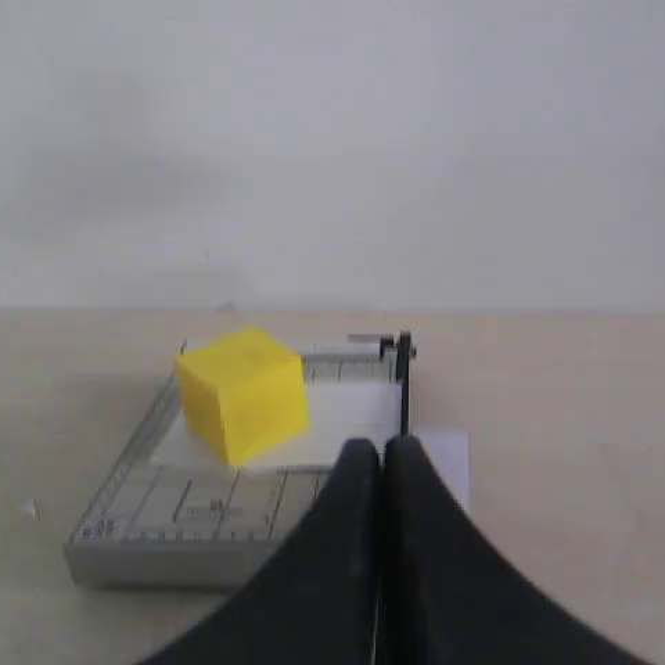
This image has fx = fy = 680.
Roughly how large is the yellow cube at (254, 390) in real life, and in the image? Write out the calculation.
True span ≈ 8.8 cm
Edge pixels: (186, 418), (302, 372)
Apparent span = √((302 − 186)² + (418 − 372)²) = 125 px
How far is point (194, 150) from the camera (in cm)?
65.7
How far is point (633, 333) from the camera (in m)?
0.663
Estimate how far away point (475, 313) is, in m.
0.713
